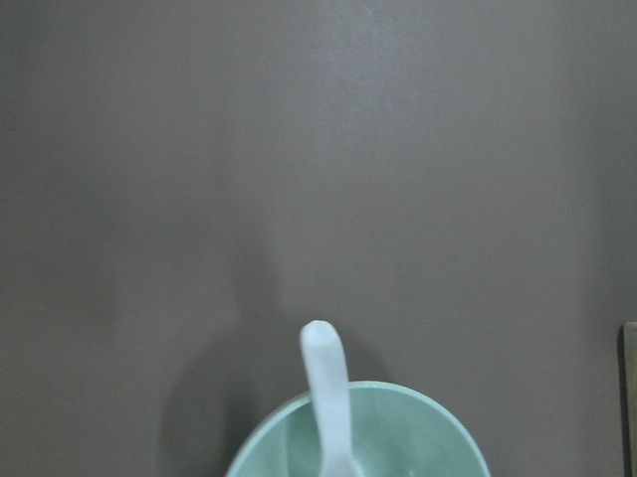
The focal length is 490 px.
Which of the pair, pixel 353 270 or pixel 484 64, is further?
pixel 484 64

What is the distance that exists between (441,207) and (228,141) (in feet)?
0.406

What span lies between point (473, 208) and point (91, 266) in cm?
20.6

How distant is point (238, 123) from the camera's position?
10.24 inches

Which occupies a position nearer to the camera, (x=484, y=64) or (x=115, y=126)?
(x=115, y=126)

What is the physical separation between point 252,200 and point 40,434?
149 mm

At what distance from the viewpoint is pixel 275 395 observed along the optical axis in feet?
0.824

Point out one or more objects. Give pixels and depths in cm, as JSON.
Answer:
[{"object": "bowl", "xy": [438, 437], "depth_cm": 23.9}]

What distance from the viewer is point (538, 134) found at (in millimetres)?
297

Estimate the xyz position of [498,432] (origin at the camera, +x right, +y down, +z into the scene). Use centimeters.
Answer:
(7.8, 11.1, 27.7)

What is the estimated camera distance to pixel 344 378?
0.816ft

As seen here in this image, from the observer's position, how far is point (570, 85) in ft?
1.002

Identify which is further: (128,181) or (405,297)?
(405,297)

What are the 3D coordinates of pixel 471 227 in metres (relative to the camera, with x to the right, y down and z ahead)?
(0.064, -0.007, 0.285)

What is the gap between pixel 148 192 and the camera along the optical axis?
24.7 cm

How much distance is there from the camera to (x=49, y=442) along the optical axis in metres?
0.226

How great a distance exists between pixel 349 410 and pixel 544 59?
240mm

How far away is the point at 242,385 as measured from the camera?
24.8 cm
